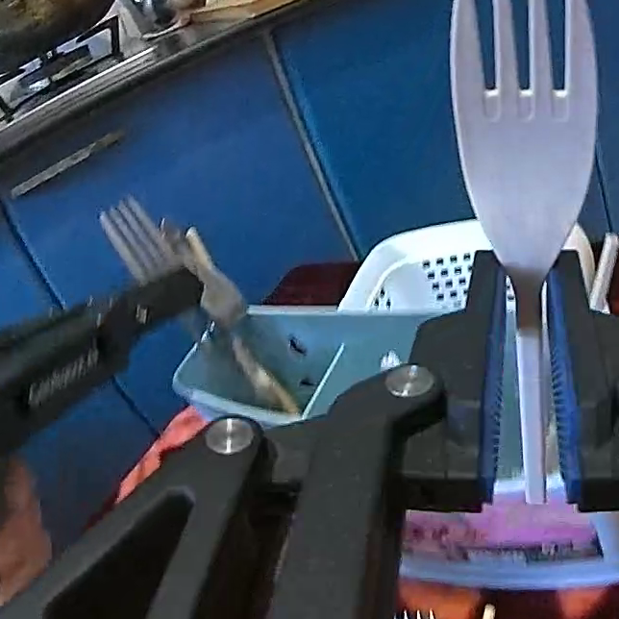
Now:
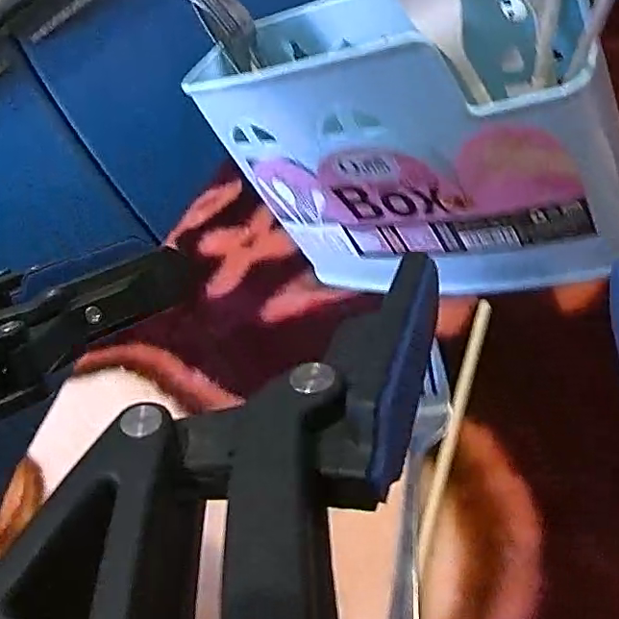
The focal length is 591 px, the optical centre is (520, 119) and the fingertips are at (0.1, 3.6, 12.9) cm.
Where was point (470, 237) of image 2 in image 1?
[477, 554]
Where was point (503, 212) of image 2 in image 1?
[513, 546]
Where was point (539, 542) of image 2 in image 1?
out of view
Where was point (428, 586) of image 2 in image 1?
out of view
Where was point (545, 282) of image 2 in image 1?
[550, 584]
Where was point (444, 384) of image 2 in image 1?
out of view
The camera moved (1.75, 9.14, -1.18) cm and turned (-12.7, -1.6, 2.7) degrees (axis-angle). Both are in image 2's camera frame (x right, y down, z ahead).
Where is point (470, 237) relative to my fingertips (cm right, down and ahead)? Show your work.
Match in image 1: (477, 554)
Lens distortion: too large to triangulate
Depth ≈ 26.4 cm
Right of the camera = (x - centre x) · depth / focal length = (470 - 520) · 26.4 / 591 = -2.2 cm
Down from the camera = (y - centre y) · depth / focal length = (237 - 119) · 26.4 / 591 = 5.3 cm
From the fingertips = (right, down, depth) - fingertips = (-2.2, 5.3, 26.4) - (0.1, 3.6, 12.9) = (-2.3, 1.7, 13.5) cm
Between the fingers? no
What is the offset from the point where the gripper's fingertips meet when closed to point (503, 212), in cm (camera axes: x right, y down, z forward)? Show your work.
Match in image 1: (513, 546)
Lens distortion: too large to triangulate
Depth ≈ 25.1 cm
Right of the camera = (x - centre x) · depth / focal length = (503 - 520) · 25.1 / 591 = -0.7 cm
Down from the camera = (y - centre y) · depth / focal length = (212 - 119) · 25.1 / 591 = 3.9 cm
From the fingertips = (right, down, depth) - fingertips = (-0.7, 3.9, 25.1) - (0.1, 3.6, 12.9) = (-0.8, 0.3, 12.2) cm
Between the fingers? no
